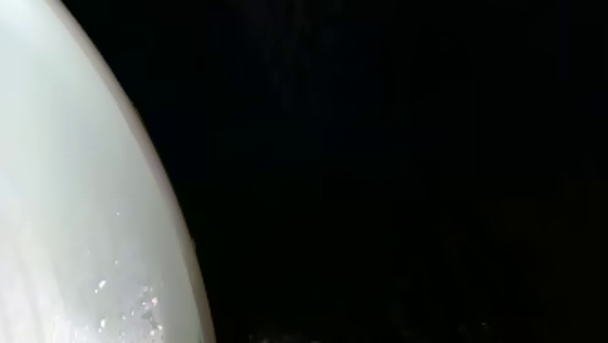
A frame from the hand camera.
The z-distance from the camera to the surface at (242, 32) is 4 in.
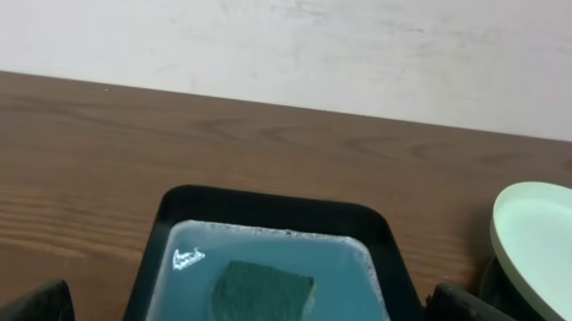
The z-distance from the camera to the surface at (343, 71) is 24 in.
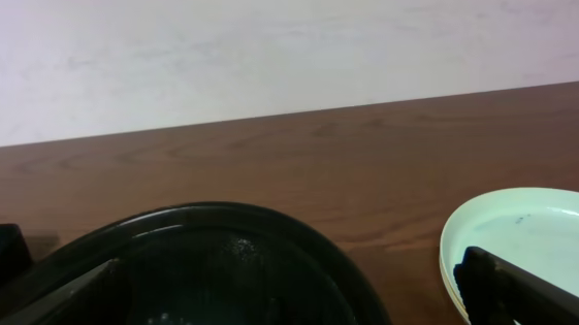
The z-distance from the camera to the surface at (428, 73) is 23 in.
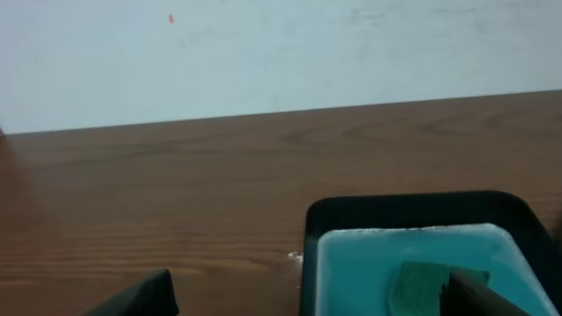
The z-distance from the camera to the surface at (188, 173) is 19 in.
